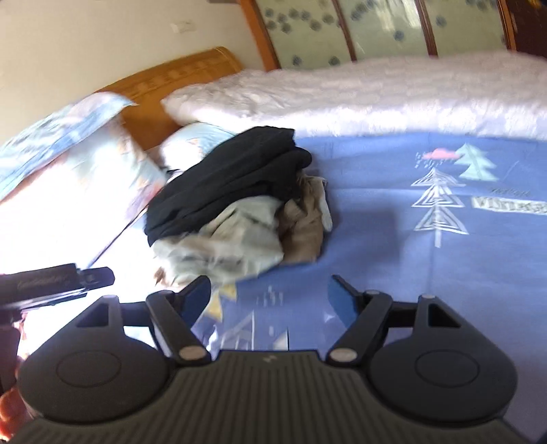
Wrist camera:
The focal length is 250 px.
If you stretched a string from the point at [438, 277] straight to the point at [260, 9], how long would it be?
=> 87.7 in
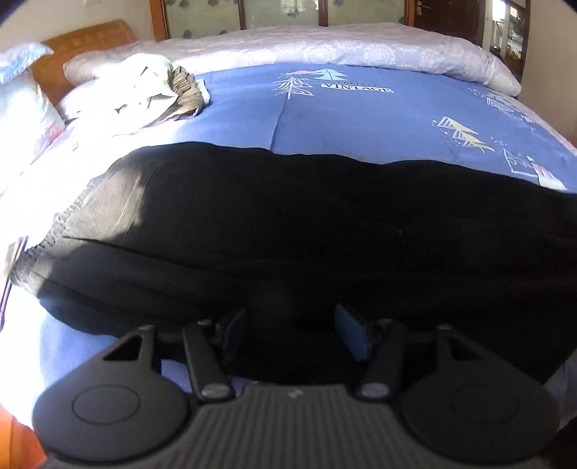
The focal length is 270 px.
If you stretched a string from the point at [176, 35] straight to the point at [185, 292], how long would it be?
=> 94.5 in
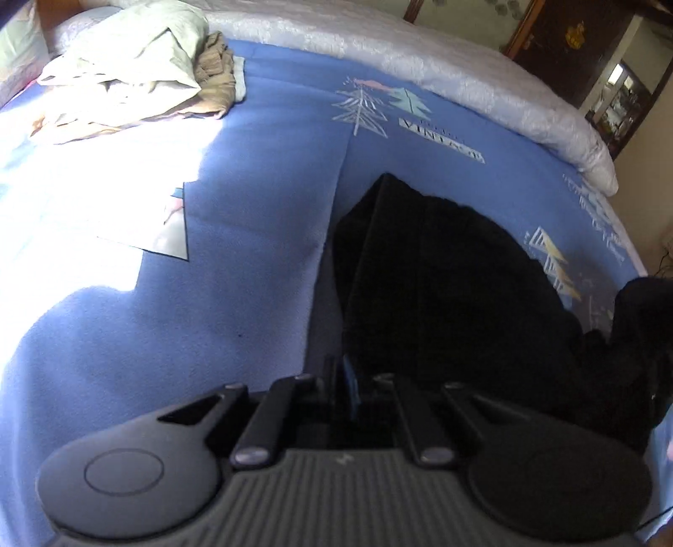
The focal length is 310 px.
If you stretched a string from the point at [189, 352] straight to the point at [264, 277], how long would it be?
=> 2.9 in
